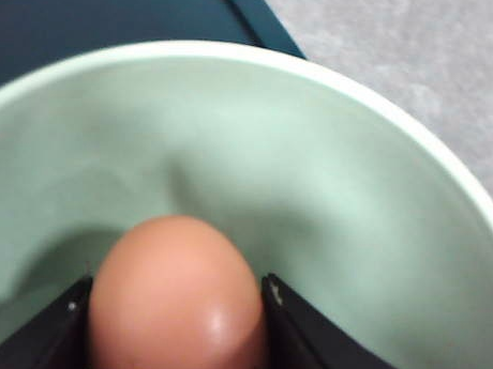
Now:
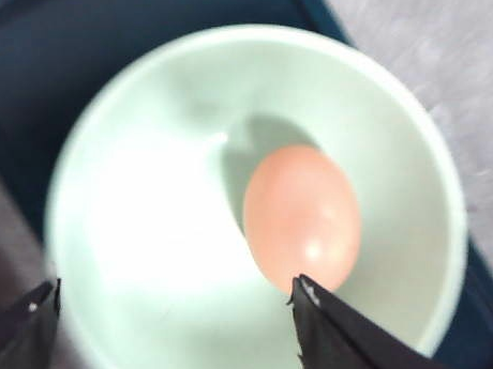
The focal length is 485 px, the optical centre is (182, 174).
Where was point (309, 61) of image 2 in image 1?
[271, 92]
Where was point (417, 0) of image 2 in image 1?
[402, 43]
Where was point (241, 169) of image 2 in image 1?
hidden
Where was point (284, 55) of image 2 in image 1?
[235, 84]
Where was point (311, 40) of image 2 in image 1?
[272, 58]
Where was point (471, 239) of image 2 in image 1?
out of view
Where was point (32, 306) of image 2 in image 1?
on the gripper
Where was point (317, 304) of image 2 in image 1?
on the gripper
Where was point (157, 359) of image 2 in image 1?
out of view
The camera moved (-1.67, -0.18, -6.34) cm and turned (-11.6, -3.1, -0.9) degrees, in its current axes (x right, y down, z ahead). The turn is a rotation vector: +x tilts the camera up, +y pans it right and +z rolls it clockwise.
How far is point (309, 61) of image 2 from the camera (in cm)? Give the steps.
Match in image 1: (271, 92)
Lens distortion: small
With the camera's turn undone = (271, 92) rotated by (11.6, 3.1, 0.9) degrees = (307, -14)
Shift in y = -14 - 61 = -75 px
Pixels from centre = -14 - 174 = -188 px
Depth = (focal length × move down - pixels from centre × move ahead) / shift = (485 × (-0.18) - (-188) × (-6.34)) / (-75) = (-87.3 - 1191.92) / (-75) = -1279.22 / (-75) = 17.1 cm
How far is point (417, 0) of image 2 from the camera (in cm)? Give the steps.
Match in image 1: (402, 43)
Lens distortion: small
With the camera's turn undone = (402, 43) rotated by (11.6, 3.1, 0.9) degrees = (457, -71)
Shift in y = -71 - 0 = -71 px
Pixels from centre = -71 - 174 = -245 px
Depth = (focal length × move down - pixels from centre × move ahead) / shift = (485 × (-0.18) - (-245) × (-6.34)) / (-71) = (-87.3 - 1553.3) / (-71) = -1640.6 / (-71) = 23.1 cm
